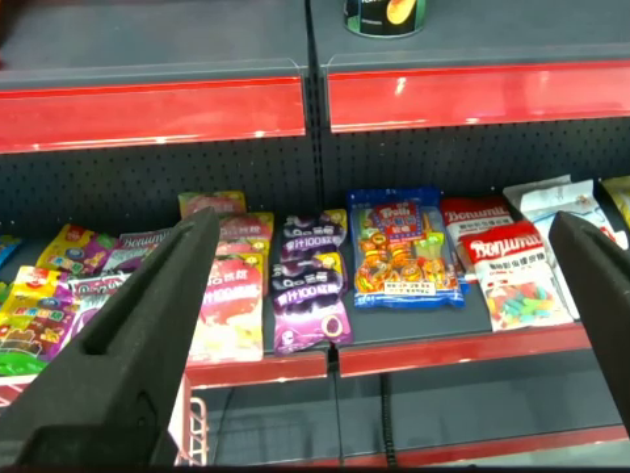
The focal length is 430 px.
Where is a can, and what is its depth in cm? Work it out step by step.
Position in the image: (383, 24)
Edge pixels: (345, 19), (423, 19)
Size in the image = 423 - 345 = 78 px
True size: about 6.1 cm
Distance = focal length * true size / size in the image = 430 * 6.1 / 78 = 33.6 cm
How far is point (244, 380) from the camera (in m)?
0.603
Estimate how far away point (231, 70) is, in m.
0.290
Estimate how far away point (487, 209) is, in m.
0.755
